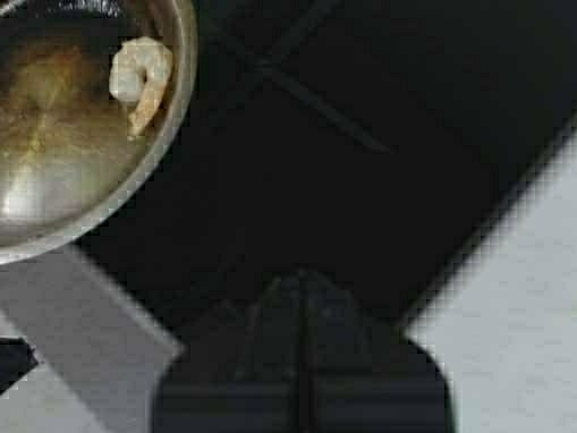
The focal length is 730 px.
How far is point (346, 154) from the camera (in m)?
0.452
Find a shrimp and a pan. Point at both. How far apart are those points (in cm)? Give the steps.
Shrimp: pixel (139, 79), depth ≈ 38.9 cm
Pan: pixel (49, 124), depth ≈ 39.7 cm
Difference across the image ≈ 5.6 cm
Depth difference = 39.7 - 38.9 = 0.8 cm
Straight-line distance = √(difference across the image² + depth difference²) = √(5.6² + 0.8²) = 5.7 cm
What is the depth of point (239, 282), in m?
0.434
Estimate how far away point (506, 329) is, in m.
0.391
